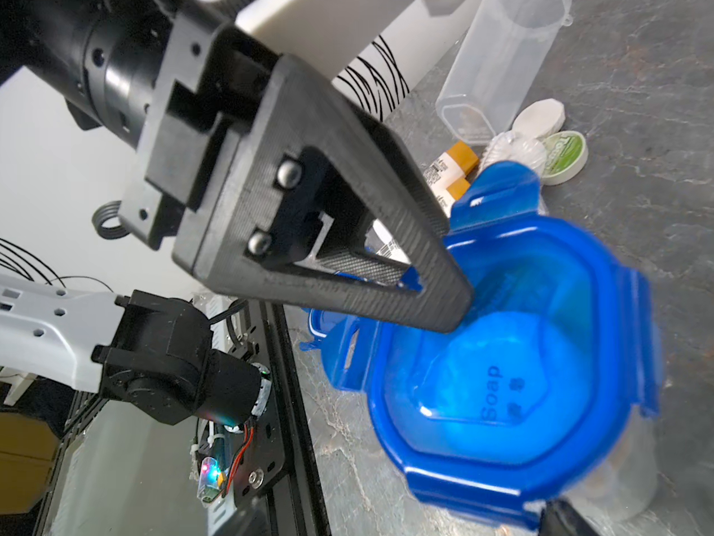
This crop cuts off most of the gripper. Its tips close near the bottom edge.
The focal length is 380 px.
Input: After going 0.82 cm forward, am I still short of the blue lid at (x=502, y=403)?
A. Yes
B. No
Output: A
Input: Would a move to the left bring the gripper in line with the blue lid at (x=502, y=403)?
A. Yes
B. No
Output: B
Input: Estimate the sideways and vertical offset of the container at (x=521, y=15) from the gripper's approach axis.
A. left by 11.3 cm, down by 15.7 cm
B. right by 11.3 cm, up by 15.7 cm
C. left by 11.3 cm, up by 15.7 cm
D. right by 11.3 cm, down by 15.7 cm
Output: B
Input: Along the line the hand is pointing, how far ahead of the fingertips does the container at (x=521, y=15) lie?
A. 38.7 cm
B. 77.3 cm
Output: A
